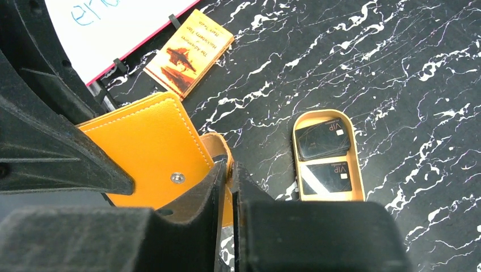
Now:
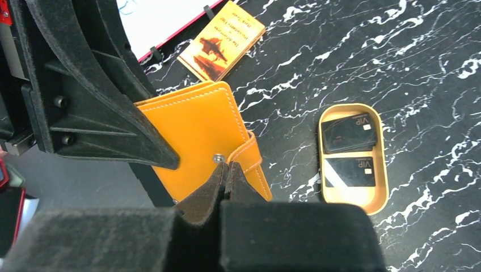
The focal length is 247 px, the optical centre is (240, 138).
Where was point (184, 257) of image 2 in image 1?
on the gripper
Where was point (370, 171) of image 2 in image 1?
[346, 176]
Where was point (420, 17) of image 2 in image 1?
[381, 24]
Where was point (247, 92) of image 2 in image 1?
[219, 102]
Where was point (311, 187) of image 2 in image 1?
[289, 196]
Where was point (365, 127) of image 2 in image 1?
[338, 132]
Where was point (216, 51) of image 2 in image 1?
[185, 61]
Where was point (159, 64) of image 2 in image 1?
[124, 77]
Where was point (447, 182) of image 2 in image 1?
[417, 182]
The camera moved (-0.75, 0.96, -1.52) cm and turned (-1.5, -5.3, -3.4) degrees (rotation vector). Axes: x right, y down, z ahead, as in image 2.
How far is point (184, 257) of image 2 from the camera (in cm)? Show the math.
Match in image 1: it moves with the camera, so can't triangulate
Depth ≈ 4.4 cm
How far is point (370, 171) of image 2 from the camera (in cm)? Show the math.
Match in image 1: (346, 176)
Lens distortion: small
Corrected for the turn = (346, 176) rotated by (1.5, 5.3, 3.4) degrees = (371, 178)
Disparity in y = 178 − 171 = 7 px, too small to triangulate
Depth ≈ 43.7 cm
